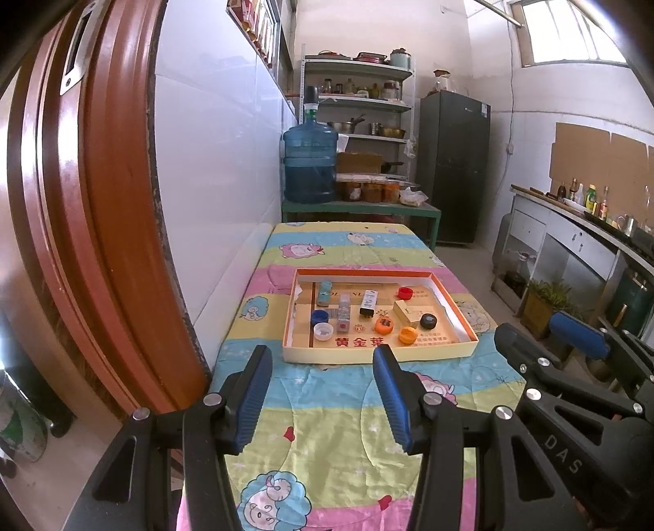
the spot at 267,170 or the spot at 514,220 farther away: spot at 514,220
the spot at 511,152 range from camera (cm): 156.7
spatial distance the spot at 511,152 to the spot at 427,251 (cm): 196.7
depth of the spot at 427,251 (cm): 72.4
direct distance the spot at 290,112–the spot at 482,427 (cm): 172.6
